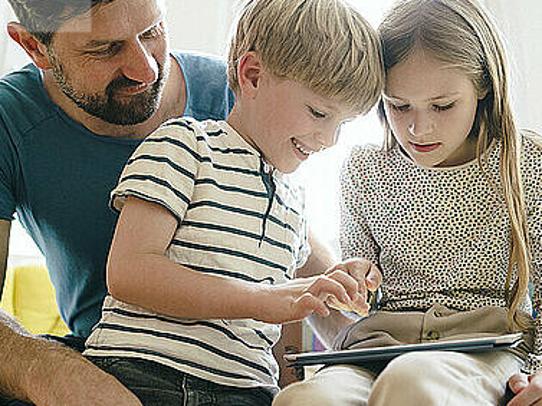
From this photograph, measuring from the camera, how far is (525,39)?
89.3 inches

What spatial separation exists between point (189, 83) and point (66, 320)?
0.49 m

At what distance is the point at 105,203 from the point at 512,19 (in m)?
1.56

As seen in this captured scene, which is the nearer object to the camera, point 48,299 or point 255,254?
point 255,254

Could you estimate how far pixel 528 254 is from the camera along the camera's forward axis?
3.94 ft

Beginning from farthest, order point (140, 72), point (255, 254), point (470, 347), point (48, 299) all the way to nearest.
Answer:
point (48, 299) → point (140, 72) → point (255, 254) → point (470, 347)

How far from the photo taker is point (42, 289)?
7.67 ft

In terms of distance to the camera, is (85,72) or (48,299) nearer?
(85,72)

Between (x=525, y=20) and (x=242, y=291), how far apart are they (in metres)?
1.73

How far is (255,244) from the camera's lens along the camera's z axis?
104cm

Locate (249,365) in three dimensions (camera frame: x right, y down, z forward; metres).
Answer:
(-0.03, 0.22, 1.02)

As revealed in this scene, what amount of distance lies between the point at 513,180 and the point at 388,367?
0.49 m

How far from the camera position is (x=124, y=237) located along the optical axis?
0.94 m

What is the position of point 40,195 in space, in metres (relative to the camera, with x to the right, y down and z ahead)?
(-0.38, -0.01, 1.27)

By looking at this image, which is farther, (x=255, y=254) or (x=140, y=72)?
(x=140, y=72)

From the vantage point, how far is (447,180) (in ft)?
4.18

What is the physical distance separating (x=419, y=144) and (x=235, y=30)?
342mm

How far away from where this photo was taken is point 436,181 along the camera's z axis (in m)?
1.28

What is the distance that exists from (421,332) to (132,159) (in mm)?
505

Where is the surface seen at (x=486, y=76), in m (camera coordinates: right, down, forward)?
(0.36, -0.21, 1.24)

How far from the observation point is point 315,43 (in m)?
1.06

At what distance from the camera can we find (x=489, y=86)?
124cm

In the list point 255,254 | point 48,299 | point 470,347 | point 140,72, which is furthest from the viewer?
point 48,299
